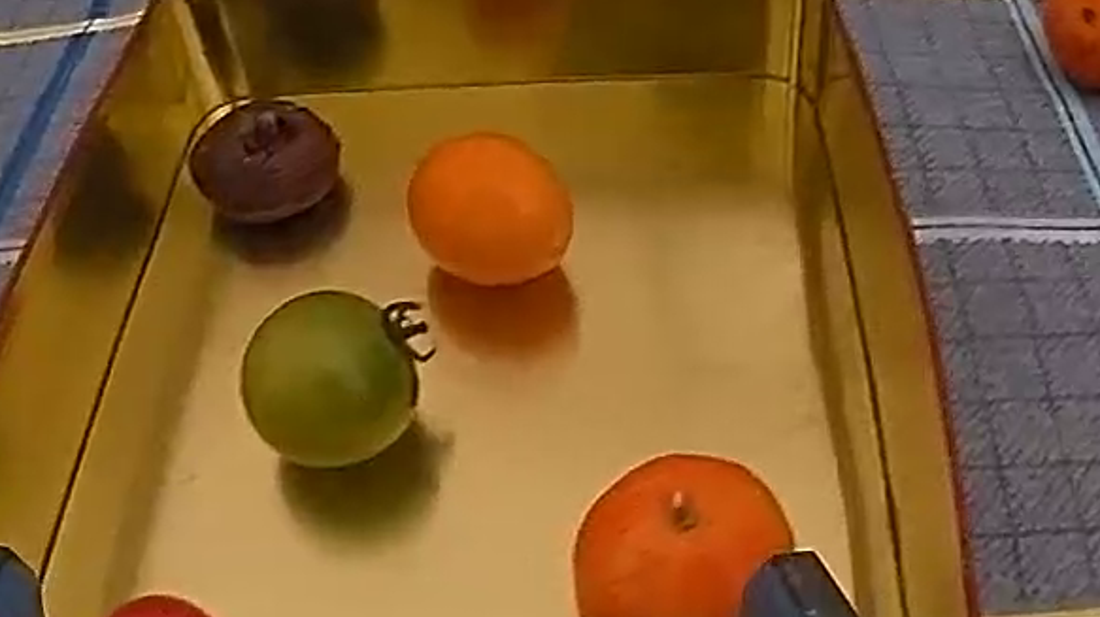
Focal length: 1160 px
If you crop this photo from the bottom edge upward, is the green tomato near (329,380) the last of the two to be cut away, compared with the dark fruit near (268,163)?
A) no B) yes
=> A
Which side should I shove the green tomato near (329,380) from, right or left, so it slides out of the frame across the more distant side edge?
A) right B) left
=> B
Scanning the photo from top to bottom, which of the green tomato near (329,380) or the dark fruit near (268,163) would you reach first?
A) the green tomato B) the dark fruit
=> B
To set a cup down as far from the green tomato near (329,380) as possible, which side of the image should it go on, right or left?
A) right B) left
=> A
